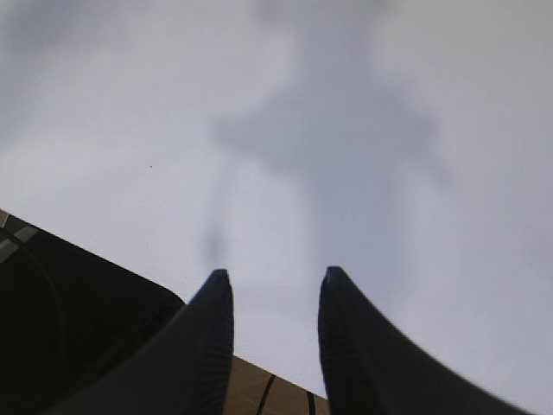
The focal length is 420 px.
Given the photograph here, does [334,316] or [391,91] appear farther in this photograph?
[391,91]

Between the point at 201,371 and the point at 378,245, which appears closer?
the point at 201,371

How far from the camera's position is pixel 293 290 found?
339 millimetres

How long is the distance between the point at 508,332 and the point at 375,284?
11.4cm

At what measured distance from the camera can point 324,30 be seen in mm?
337

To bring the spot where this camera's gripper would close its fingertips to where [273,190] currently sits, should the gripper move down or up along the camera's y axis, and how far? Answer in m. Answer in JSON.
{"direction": "up", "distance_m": 0.025}

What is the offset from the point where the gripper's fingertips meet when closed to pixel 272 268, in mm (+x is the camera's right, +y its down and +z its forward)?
(-3, 37, 217)

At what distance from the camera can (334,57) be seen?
337mm

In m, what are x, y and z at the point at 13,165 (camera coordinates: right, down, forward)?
(-0.206, -0.019, 0.332)

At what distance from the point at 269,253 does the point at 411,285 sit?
0.384 ft

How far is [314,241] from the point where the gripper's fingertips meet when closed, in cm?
22.0

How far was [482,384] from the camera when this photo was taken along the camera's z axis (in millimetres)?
343

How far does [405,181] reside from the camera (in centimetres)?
34.0

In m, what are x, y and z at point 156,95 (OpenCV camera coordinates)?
(-0.095, -0.075, 0.334)

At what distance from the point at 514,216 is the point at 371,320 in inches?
12.03

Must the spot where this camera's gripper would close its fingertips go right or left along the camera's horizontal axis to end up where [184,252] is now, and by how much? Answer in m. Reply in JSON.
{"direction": "left", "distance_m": 0.073}

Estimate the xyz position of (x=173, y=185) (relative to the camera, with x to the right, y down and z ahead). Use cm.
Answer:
(-8.3, -0.4, 33.5)

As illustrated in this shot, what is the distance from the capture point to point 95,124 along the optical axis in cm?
33.3

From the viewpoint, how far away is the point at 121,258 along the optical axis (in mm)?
335

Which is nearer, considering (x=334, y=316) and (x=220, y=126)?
(x=334, y=316)

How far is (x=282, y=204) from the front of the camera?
0.34m

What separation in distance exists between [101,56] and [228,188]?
142 mm

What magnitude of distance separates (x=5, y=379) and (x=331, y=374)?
46.9 centimetres

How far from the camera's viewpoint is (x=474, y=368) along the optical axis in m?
0.34

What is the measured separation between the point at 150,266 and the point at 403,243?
0.663 ft
